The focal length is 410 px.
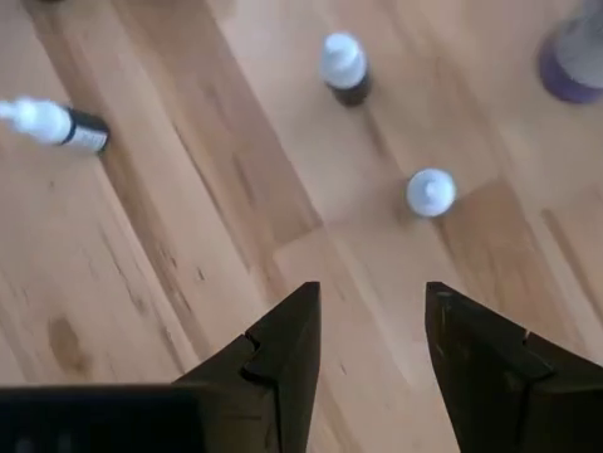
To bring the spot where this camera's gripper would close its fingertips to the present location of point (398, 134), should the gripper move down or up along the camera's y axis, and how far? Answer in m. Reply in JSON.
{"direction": "up", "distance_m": 0.061}

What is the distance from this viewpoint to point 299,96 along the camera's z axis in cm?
19.1

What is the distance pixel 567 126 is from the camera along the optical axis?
16.1 cm

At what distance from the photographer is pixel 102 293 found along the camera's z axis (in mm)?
217

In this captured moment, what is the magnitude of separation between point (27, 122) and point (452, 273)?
7.50 inches

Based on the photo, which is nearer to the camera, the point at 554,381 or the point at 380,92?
the point at 554,381

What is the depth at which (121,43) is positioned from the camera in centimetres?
21.4

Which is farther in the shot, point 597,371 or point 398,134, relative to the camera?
point 398,134

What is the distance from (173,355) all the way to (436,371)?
0.498ft

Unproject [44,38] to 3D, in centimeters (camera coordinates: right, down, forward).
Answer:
(-13.4, -9.9, 22.5)

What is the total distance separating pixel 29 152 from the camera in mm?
228

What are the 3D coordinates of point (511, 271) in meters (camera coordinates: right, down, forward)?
(0.090, 0.019, 0.166)

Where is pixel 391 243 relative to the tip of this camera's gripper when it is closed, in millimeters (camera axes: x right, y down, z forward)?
(20, -12, 72)

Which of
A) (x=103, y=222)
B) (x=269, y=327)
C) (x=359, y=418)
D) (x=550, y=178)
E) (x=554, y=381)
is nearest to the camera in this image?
(x=554, y=381)

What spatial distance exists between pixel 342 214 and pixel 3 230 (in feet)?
0.609

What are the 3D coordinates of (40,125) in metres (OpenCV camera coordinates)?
(-0.110, -0.043, 0.181)

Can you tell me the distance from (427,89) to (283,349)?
0.146 metres

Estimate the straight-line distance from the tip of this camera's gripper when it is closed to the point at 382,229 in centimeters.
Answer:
7.7

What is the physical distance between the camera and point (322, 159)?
0.188m

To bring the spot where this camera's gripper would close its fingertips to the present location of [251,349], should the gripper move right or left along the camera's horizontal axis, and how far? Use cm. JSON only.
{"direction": "left", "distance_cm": 2.9}

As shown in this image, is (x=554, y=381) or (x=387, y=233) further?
(x=387, y=233)

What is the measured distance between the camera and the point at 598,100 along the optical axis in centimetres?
15.7

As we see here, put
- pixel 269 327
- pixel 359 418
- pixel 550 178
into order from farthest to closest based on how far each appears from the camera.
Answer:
pixel 359 418 > pixel 550 178 > pixel 269 327

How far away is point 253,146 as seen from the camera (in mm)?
197

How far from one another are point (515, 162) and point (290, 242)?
106mm

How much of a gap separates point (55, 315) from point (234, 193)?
4.65 inches

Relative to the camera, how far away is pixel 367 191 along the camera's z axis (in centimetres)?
18.3
